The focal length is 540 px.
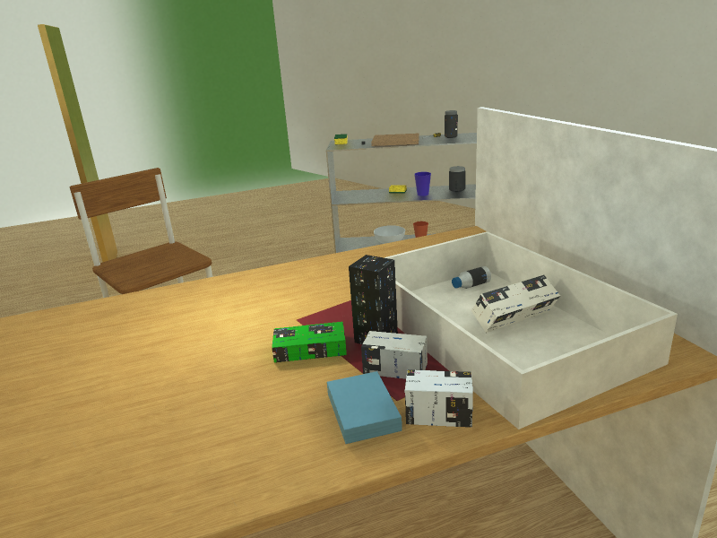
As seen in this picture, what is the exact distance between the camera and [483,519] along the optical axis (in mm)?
1671

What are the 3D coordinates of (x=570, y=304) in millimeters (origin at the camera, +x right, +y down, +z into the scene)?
(524, 88, 1340)

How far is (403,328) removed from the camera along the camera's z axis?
132.1 cm

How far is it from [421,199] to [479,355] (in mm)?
1873

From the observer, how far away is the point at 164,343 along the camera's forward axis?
1.35 metres

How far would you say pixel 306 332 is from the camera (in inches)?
50.23

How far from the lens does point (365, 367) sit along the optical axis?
3.823 ft

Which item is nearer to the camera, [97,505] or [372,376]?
[97,505]

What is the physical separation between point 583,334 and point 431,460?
543 millimetres

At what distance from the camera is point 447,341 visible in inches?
44.97

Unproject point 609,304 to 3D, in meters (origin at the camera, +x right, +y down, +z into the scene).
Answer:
(0.569, 0.080, 1.230)

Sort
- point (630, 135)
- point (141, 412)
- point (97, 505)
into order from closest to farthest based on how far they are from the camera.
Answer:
point (97, 505)
point (141, 412)
point (630, 135)

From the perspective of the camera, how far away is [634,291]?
1337 mm

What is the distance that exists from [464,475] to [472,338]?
0.98 m

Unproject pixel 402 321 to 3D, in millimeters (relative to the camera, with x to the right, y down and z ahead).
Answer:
(108, 127, 1317)

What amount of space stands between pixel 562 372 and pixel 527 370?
8.7 cm

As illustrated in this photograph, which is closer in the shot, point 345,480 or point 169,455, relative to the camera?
point 345,480

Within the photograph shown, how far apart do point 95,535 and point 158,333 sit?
635 mm

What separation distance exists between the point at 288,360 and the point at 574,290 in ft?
2.32

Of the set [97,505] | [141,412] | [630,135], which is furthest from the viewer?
[630,135]

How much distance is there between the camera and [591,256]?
1.46m

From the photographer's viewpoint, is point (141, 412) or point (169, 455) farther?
point (141, 412)

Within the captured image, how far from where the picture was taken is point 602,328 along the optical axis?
4.145ft
